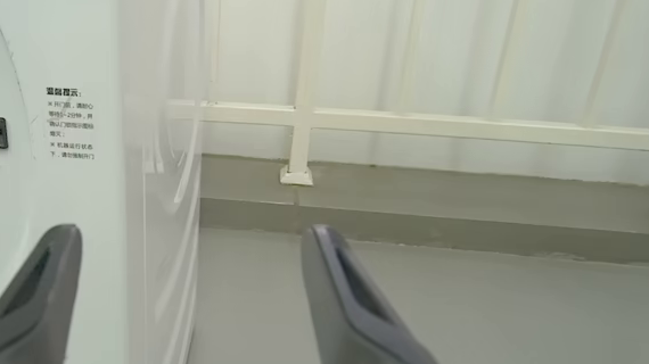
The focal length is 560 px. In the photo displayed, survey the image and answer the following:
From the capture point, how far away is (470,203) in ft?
4.230

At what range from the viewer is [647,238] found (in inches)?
49.39

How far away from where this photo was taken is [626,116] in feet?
4.460

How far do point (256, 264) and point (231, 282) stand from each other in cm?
7.4

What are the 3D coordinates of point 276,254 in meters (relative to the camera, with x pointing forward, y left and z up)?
(1.080, 0.094, -0.137)

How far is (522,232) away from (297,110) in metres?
0.497

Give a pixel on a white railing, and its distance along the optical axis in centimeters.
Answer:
(528, 130), 127.5 centimeters

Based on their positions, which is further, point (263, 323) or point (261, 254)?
point (261, 254)

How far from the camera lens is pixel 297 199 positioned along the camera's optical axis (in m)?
1.193

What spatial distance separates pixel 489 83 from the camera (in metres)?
1.283

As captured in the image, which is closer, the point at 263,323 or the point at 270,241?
the point at 263,323

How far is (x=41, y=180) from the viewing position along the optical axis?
328 mm

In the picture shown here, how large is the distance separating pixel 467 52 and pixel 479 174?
0.303 meters

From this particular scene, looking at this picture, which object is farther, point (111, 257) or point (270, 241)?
point (270, 241)

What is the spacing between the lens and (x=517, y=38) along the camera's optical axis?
1228 mm

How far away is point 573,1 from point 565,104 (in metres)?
0.213

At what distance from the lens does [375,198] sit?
125.4 cm

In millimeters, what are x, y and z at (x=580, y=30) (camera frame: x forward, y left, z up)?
(1260, -499, 308)
